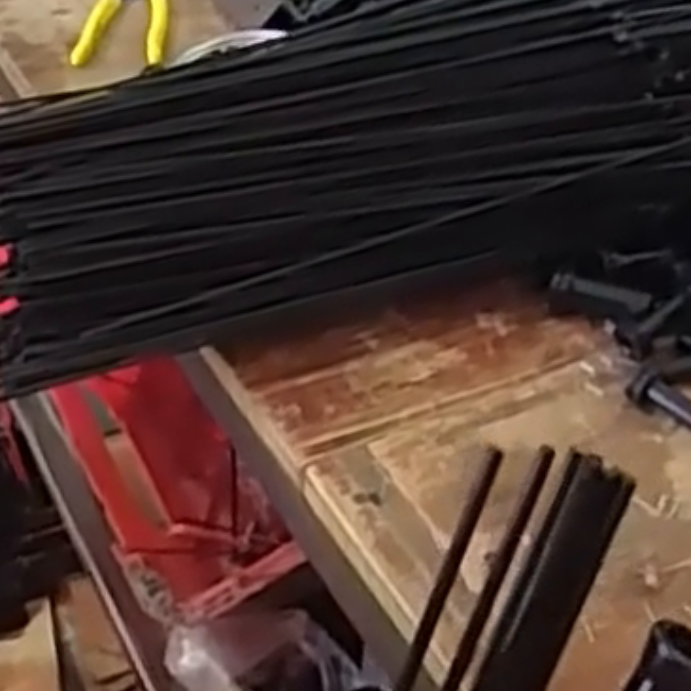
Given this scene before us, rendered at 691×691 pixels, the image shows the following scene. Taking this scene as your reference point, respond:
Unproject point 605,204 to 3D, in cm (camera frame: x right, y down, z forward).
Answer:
(11.8, -6.5, 58.0)

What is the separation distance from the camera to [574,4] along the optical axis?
0.61m

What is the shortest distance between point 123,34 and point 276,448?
1.417 ft

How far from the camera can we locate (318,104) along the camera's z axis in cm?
58.2

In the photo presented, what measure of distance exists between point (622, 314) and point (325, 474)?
0.524 ft

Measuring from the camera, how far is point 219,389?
1.838 ft

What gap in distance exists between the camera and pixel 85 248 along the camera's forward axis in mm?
549

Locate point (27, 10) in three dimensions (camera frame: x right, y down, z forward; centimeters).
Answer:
(-23.3, -24.5, 90.4)

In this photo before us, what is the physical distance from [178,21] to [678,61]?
415 millimetres

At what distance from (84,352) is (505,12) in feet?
0.87

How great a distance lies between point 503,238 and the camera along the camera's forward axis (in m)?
0.57

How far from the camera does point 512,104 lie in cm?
59.0

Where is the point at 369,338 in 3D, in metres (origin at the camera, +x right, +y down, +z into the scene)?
(0.010, -0.004, 0.583)

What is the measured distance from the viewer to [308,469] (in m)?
0.52

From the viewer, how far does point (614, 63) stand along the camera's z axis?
1.966 ft

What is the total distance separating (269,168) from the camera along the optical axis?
570mm

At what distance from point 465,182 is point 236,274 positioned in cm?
11.1

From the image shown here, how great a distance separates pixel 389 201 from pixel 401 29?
0.319 ft
